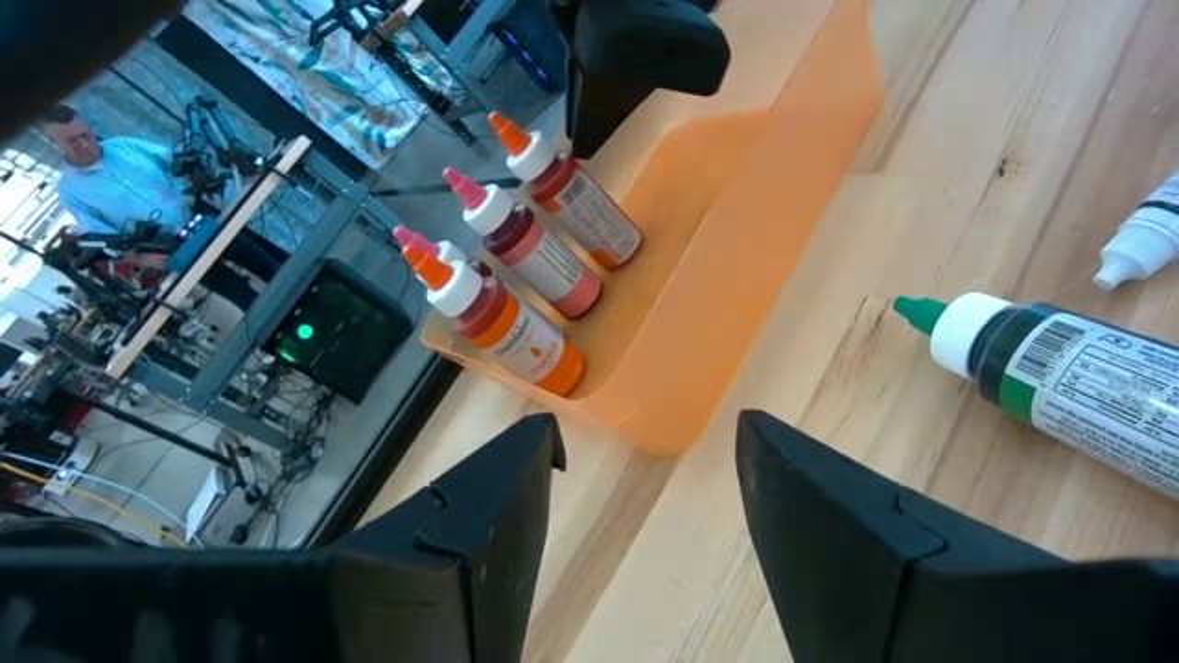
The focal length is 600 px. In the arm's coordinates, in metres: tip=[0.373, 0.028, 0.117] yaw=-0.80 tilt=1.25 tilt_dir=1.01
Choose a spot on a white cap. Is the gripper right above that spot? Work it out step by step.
White cap: at (977, 306)
Spot straight below the gripper: (869, 649)
Offset right in the picture ≈ 0.072 m
Offset up in the picture ≈ 0.077 m
Picture right, in the arm's axes = (cos(yaw), sin(yaw)) = (cos(-0.80), sin(-0.80)) = (0.697, -0.717)
Picture up, in the arm's axes = (-sin(yaw), cos(yaw)) = (0.717, 0.697)
Move = offset right × picture right + offset up × picture up = 0.072 × (0.697, -0.717) + 0.077 × (0.717, 0.697) = (0.105, 0.002) m
New position = tip + move = (0.373, 0.028) + (0.105, 0.002) = (0.478, 0.030) m
Distance to move = √(0.105² + 0.002²) = 0.105 m
Lined up (within 0.02 m)? 0.105 ≥ 0.02, so no
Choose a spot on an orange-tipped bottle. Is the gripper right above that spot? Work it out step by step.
Orange-tipped bottle: at (505, 328)
Spot straight below the gripper: (869, 649)
Offset right in the picture ≈ -0.114 m
Offset up in the picture ≈ 0.162 m
Picture right, in the arm's axes = (cos(yaw), sin(yaw)) = (cos(-0.80), sin(-0.80)) = (0.697, -0.717)
Picture up, in the arm's axes = (-sin(yaw), cos(yaw)) = (0.717, 0.697)
Move = offset right × picture right + offset up × picture up = -0.114 × (0.697, -0.717) + 0.162 × (0.717, 0.697) = (0.037, 0.195) m
New position = tip + move = (0.373, 0.028) + (0.037, 0.195) = (0.410, 0.223) m
Distance to move = √(0.037² + 0.195²) = 0.198 m
Lined up (within 0.02 m)? 0.198 ≥ 0.02, so no
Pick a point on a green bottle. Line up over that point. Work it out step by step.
Green bottle: at (1074, 374)
Spot straight below the gripper: (869, 649)
Offset right in the picture ≈ 0.081 m
Offset up in the picture ≈ 0.040 m
Picture right, in the arm's axes = (cos(yaw), sin(yaw)) = (cos(-0.80), sin(-0.80)) = (0.697, -0.717)
Picture up, in the arm's axes = (-sin(yaw), cos(yaw)) = (0.717, 0.697)
Move = offset right × picture right + offset up × picture up = 0.081 × (0.697, -0.717) + 0.040 × (0.717, 0.697) = (0.085, -0.030) m
New position = tip + move = (0.373, 0.028) + (0.085, -0.030) = (0.458, -0.002) m
Distance to move = √(0.085² + (-0.030)²) = 0.090 m
Lined up already (within 0.02 m)? 0.090 ≥ 0.02, so no
